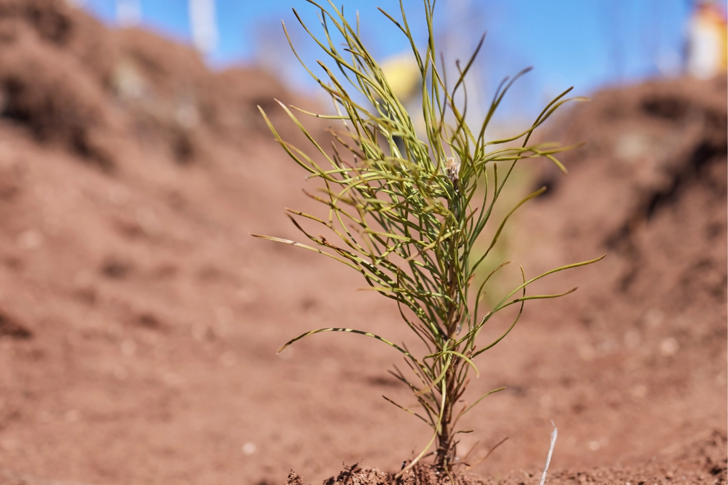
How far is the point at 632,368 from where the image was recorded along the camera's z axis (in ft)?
8.13

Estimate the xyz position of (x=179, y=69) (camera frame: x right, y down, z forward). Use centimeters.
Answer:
(-230, -216, 595)

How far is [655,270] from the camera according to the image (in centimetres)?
348

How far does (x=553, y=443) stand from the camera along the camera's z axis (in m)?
0.95

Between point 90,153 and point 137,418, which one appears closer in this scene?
point 137,418

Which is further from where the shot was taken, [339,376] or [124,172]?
[124,172]

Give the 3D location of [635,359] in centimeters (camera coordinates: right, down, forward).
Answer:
(146, 63, 256)

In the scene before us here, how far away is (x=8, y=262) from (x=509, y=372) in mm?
3066

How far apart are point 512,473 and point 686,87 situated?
6.29 meters

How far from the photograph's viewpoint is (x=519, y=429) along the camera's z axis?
2.00 metres

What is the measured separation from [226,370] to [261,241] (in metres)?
2.59

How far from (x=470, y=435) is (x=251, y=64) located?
28.4ft

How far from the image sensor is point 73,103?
4.12 m

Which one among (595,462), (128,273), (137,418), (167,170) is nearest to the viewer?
(595,462)

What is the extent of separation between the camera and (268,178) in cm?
689

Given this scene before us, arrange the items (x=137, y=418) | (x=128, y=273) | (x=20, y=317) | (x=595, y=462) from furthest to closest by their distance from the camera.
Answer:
1. (x=128, y=273)
2. (x=20, y=317)
3. (x=137, y=418)
4. (x=595, y=462)

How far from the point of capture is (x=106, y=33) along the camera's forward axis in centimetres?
496

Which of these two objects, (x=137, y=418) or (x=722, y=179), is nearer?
(x=137, y=418)

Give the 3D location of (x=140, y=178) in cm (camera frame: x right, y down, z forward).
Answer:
(-218, -62, 463)

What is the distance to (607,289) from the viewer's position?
3803 millimetres

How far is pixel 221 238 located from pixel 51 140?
1.65m

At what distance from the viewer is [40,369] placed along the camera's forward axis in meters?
2.30

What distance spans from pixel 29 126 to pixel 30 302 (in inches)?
81.0
